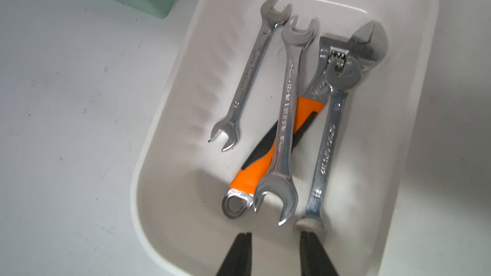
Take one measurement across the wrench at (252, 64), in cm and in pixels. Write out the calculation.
Physical span ≈ 12.5 cm
Edges: (224, 133), (275, 10)
Span in the image = √((275 − 224)² + (133 − 10)²) = 133 px
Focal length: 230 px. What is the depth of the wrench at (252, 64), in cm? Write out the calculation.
Depth = focal length × physical span / span in the image = 230 × 12.5 / 133 = 21.6 cm
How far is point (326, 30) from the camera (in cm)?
22.4
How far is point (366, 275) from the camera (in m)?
0.13
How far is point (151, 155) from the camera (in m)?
0.17
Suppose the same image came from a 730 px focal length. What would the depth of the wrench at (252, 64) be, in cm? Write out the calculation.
Depth = focal length × physical span / span in the image = 730 × 12.5 / 133 = 68.6 cm
